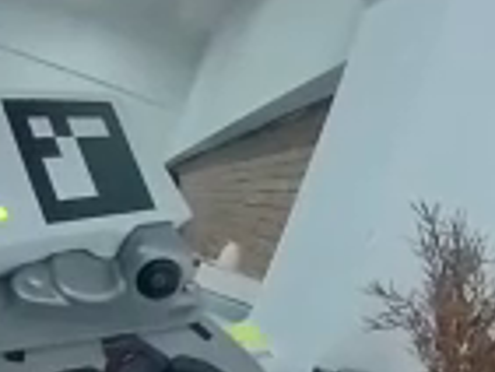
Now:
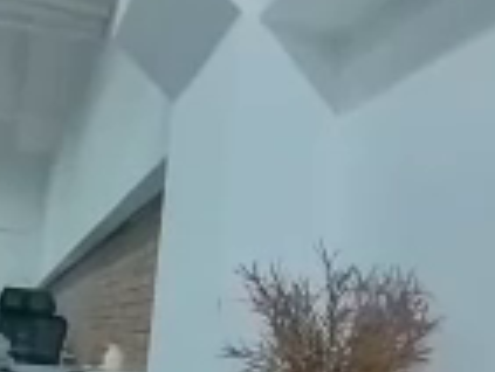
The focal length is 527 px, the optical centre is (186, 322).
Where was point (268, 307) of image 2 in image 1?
[435, 255]
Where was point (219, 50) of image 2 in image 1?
out of view
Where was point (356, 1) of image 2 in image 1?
out of view
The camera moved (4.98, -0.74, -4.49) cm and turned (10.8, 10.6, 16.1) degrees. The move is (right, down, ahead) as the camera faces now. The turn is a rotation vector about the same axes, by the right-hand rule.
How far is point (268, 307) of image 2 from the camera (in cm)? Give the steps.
Same point in image 1: (435, 255)
Lens distortion: too large to triangulate
Depth by eye ≈ 61.8 cm
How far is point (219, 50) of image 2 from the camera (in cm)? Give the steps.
Same point in image 1: out of view, so can't triangulate
Depth by eye ≈ 98.3 cm
